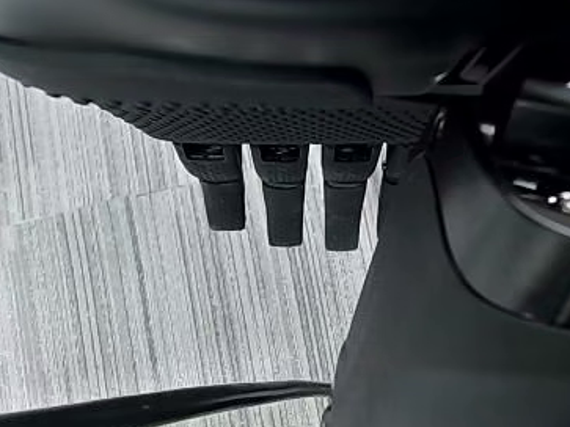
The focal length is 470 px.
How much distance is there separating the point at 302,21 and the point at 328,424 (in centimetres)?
7.9

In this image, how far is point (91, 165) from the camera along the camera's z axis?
2.399 ft

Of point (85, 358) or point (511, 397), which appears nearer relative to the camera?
point (511, 397)

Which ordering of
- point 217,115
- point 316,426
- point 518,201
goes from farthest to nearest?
point 316,426 → point 217,115 → point 518,201

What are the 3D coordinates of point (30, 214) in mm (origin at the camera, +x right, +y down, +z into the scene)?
(-373, 2, 741)

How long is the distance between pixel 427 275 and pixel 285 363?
0.605 meters

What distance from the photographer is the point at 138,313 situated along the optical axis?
0.689m

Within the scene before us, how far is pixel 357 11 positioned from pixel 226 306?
25.07 inches

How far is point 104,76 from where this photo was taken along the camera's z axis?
64 mm

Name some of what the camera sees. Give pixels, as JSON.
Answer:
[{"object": "grey carpet", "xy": [112, 350]}]

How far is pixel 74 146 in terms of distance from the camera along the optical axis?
0.741m

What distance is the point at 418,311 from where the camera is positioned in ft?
0.222

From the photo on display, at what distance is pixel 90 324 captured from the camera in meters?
0.701

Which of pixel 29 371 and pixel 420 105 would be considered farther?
pixel 29 371

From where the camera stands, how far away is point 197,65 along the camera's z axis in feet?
0.198

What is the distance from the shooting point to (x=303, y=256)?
650 millimetres

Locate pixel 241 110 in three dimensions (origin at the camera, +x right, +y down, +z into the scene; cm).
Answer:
(-0.7, -1.6, 7.5)

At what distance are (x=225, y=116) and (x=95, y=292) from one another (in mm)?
693
